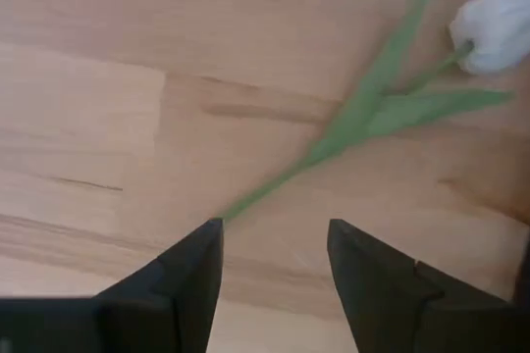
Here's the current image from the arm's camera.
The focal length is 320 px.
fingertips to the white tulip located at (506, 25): 11.0 cm right, then 6.9 cm up, then 6.4 cm forward
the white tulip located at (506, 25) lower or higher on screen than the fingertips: higher
